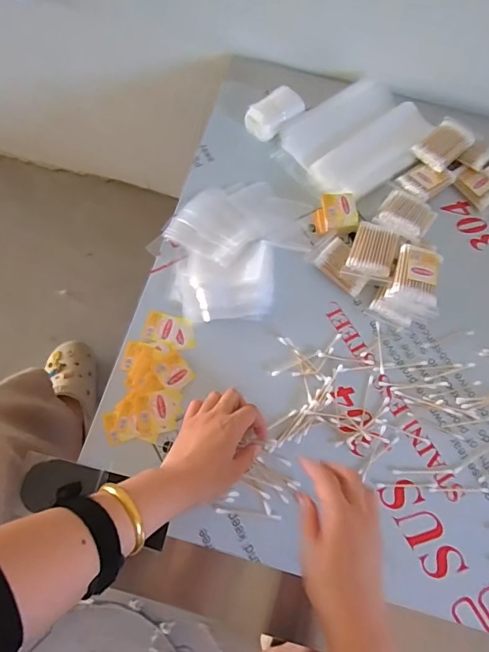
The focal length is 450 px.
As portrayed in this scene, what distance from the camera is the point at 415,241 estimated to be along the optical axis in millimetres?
585

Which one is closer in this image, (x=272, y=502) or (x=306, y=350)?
(x=272, y=502)

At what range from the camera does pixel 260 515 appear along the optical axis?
0.503m

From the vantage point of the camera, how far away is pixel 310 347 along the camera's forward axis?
1.853 ft

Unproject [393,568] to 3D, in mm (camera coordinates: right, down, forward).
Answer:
(163, 266, 489)

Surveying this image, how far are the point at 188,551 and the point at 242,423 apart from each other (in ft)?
1.697

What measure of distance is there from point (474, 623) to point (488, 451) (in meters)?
0.182

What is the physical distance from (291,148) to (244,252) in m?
0.198

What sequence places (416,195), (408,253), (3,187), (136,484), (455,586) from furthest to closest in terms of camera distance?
(3,187)
(416,195)
(408,253)
(455,586)
(136,484)

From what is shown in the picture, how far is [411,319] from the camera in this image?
1.894 ft

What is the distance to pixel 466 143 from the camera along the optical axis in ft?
2.098

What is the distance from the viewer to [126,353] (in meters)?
0.555

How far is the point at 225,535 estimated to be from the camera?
0.496 metres

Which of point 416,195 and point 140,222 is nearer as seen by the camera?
point 416,195

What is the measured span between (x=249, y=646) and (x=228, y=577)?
11.8cm

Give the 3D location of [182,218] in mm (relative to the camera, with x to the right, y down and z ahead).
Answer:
(-84, -147, 610)

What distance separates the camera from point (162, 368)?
1.792 ft

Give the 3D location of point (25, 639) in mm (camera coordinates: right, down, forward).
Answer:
(-144, 207, 294)

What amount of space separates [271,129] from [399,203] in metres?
0.214

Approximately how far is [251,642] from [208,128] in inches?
35.25

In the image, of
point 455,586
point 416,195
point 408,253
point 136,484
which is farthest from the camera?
point 416,195

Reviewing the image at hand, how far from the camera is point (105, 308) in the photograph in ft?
3.402

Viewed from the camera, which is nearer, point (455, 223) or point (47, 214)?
point (455, 223)
